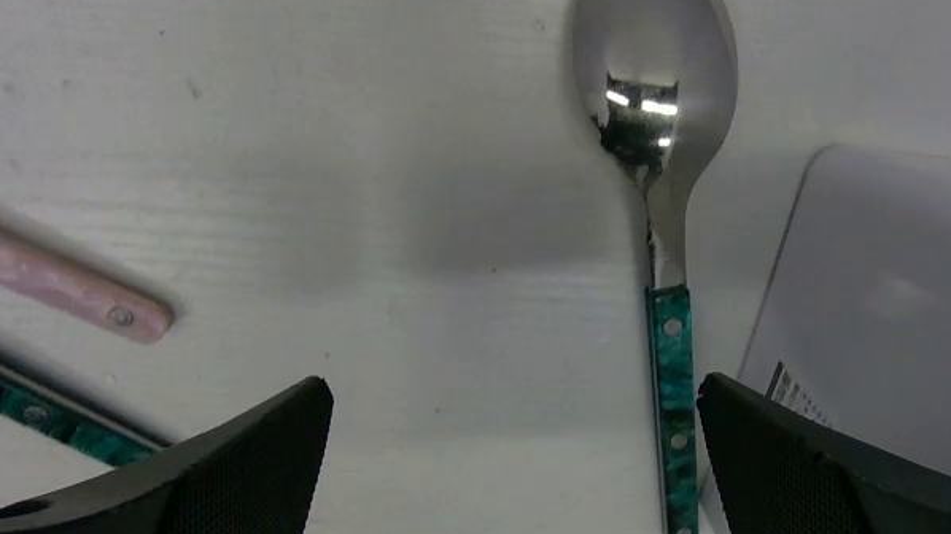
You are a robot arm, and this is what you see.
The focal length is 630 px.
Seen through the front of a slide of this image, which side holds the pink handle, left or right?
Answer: Left.
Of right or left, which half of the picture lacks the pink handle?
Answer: Right.
